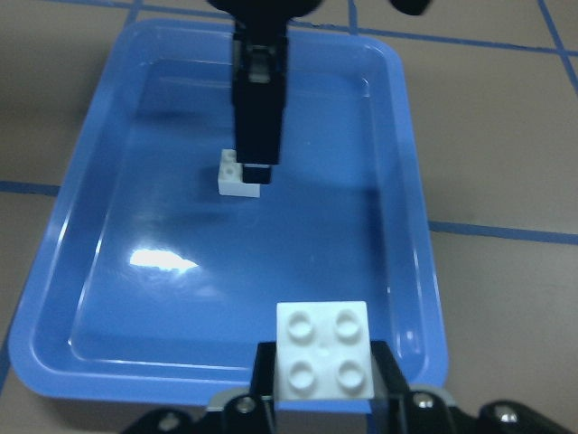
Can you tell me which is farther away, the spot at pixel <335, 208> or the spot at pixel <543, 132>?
the spot at pixel <543, 132>
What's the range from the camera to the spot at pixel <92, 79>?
0.394 m
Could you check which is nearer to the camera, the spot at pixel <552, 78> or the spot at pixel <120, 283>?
the spot at pixel <120, 283>
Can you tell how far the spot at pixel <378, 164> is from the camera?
0.365 m
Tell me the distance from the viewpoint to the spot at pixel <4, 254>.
0.304 m
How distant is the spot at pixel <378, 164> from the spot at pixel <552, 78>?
0.236 m
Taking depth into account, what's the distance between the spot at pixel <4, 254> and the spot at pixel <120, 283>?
0.091 m
